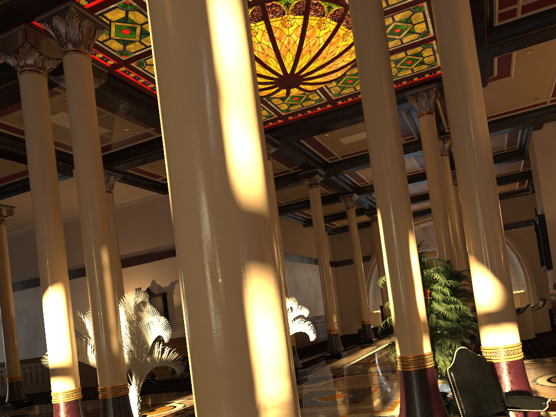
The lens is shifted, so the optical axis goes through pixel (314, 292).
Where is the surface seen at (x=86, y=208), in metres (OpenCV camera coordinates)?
(-2.99, -1.10, 6.14)

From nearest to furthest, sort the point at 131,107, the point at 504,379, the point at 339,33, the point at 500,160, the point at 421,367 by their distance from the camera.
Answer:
1. the point at 504,379
2. the point at 421,367
3. the point at 339,33
4. the point at 131,107
5. the point at 500,160

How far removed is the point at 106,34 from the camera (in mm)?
7260

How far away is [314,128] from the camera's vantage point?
11452 mm

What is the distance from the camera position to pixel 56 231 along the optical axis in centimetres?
649

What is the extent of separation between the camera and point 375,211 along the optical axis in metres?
22.2

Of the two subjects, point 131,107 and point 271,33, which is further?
point 131,107

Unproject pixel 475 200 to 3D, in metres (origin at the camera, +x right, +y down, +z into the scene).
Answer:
(1.50, -0.86, 4.44)

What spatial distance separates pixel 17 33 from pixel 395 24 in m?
5.76

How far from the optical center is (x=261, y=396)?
147cm

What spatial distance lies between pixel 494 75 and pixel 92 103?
851cm

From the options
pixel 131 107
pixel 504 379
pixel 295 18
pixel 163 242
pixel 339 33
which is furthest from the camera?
pixel 163 242

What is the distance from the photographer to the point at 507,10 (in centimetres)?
814

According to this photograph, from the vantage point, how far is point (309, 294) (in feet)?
76.6

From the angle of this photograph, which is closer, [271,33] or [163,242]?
[271,33]

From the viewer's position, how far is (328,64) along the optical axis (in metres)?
8.12

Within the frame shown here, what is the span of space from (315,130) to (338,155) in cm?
310

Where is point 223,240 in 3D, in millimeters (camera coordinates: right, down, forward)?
(-288, -162, 1479)

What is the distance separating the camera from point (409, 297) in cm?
467

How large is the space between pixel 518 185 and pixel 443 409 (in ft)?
69.6

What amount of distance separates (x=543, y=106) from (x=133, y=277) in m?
13.7

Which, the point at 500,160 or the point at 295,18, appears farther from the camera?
the point at 500,160

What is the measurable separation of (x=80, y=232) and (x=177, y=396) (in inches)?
369
